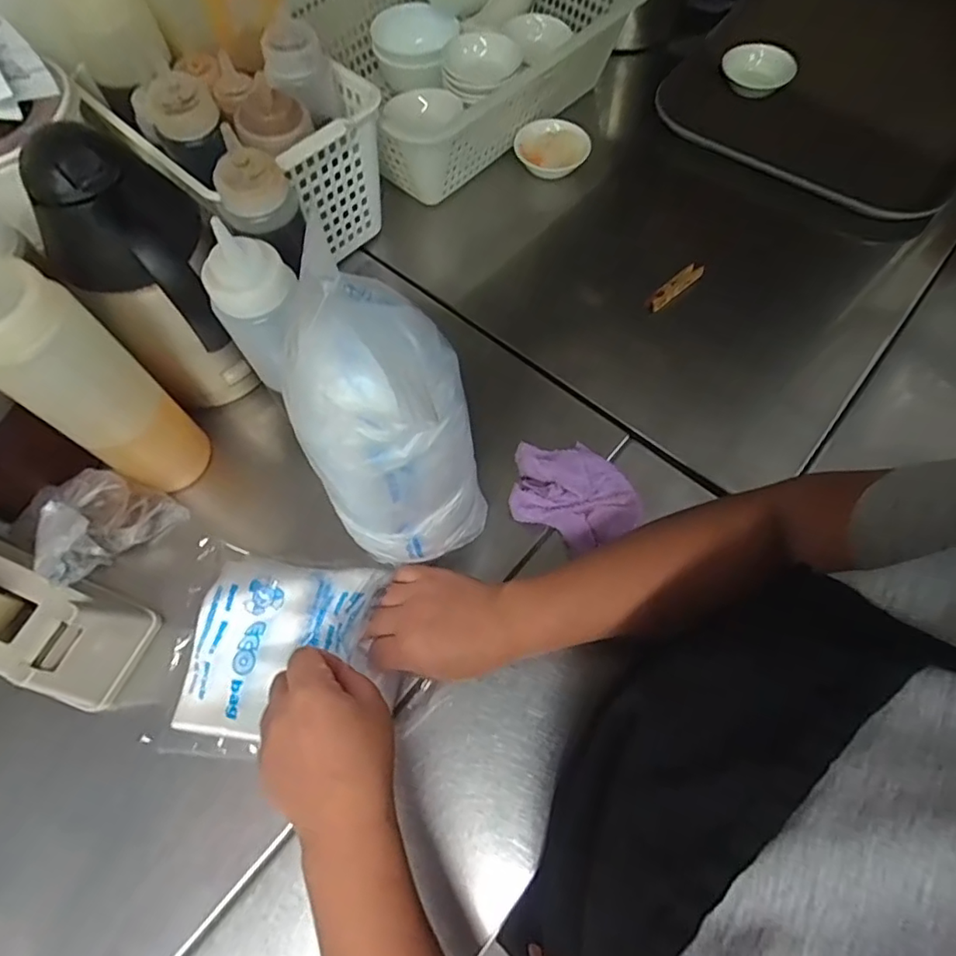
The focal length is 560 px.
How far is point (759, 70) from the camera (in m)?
0.683
